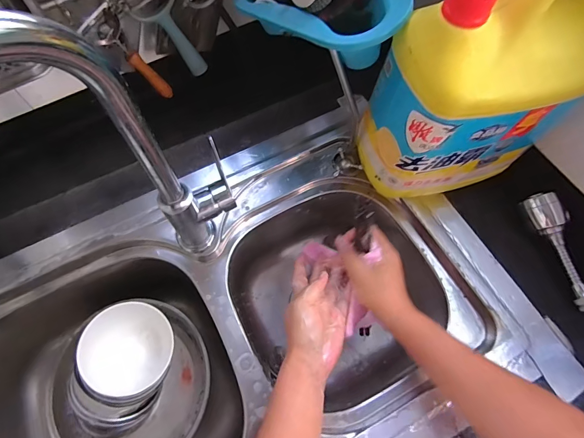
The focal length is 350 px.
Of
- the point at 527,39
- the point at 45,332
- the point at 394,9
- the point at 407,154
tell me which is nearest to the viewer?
the point at 527,39

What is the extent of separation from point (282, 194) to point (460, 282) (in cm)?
27.5

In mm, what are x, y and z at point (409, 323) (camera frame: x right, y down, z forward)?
(130, 116, 411)

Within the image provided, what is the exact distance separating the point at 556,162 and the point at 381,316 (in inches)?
12.59

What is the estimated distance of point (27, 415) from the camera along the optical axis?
1.718 feet

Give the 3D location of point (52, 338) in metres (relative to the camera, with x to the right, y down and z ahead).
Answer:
(-0.429, 0.212, 0.600)

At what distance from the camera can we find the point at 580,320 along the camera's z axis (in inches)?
18.95

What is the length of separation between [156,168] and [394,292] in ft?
0.98

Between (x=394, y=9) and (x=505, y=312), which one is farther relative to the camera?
(x=505, y=312)

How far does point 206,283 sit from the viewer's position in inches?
19.30

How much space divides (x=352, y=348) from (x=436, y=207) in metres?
0.27

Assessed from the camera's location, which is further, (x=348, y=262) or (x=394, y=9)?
(x=348, y=262)

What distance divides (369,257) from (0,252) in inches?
19.87

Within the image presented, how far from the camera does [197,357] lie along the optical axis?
56.5 cm

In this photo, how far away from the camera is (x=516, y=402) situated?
13.65 inches

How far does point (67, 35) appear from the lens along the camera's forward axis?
0.621 ft

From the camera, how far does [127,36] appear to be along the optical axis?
0.46 meters

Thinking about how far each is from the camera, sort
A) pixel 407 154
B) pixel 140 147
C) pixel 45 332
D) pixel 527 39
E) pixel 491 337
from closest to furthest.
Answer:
pixel 140 147
pixel 527 39
pixel 407 154
pixel 491 337
pixel 45 332

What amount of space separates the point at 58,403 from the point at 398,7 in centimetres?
66.9

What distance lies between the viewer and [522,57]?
1.059 ft

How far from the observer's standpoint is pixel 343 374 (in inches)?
23.21

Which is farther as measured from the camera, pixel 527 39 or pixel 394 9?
pixel 394 9

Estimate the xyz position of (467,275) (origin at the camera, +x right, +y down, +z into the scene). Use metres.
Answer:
(0.234, 0.075, 0.499)
